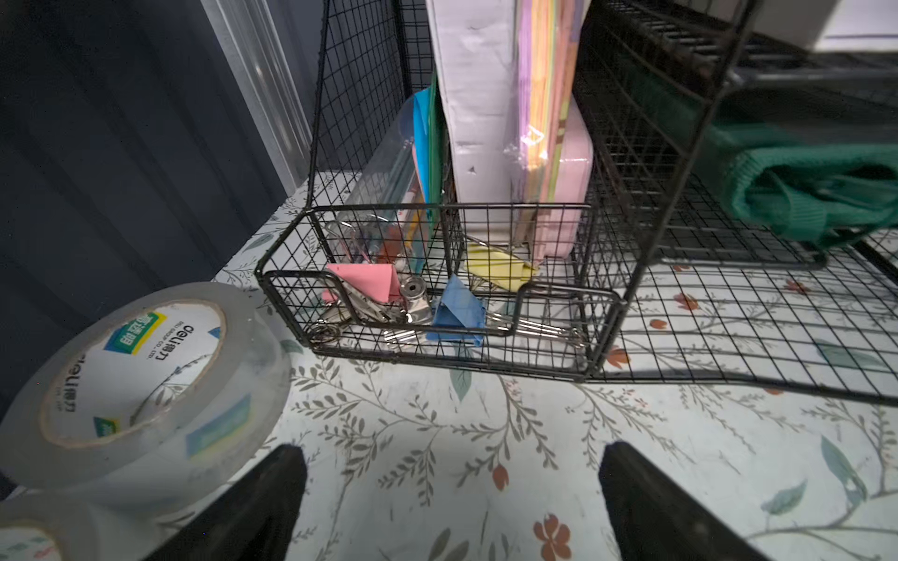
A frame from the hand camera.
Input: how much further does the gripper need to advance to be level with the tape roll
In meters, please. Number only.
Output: 0.09
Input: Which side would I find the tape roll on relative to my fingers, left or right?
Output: left
